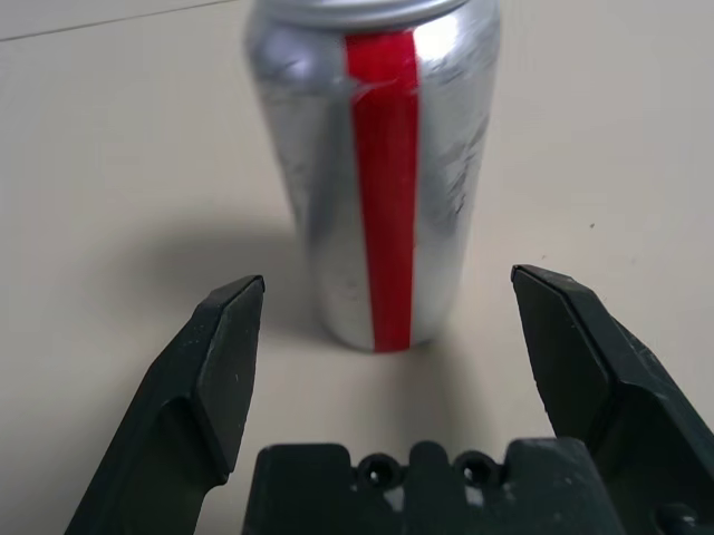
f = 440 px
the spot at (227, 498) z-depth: 5.7 inches
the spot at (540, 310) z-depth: 4.3 inches
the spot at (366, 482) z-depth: 2.4 inches
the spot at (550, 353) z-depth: 4.1 inches
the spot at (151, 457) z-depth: 2.7 inches
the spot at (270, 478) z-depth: 2.4 inches
